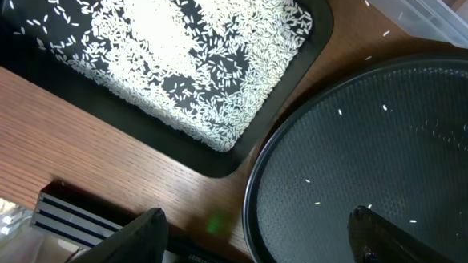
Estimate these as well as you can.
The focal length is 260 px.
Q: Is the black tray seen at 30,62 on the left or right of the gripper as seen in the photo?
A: left
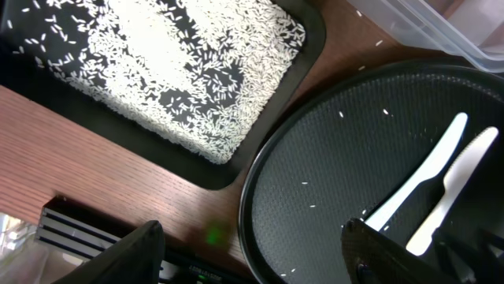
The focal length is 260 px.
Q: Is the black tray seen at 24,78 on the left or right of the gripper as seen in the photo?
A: left
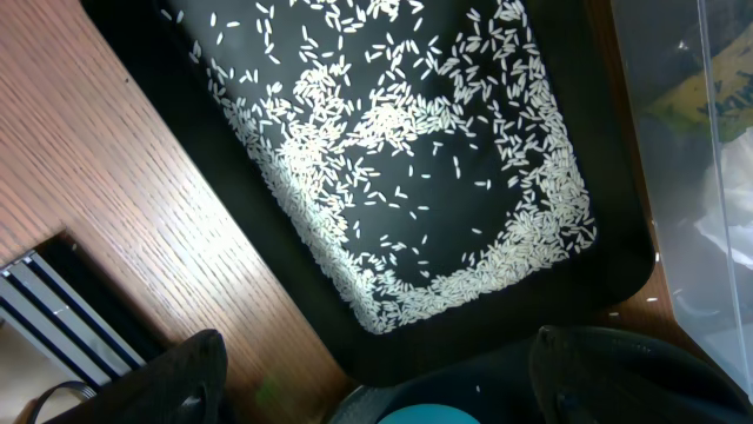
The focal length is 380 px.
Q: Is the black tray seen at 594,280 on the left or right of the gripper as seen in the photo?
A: right
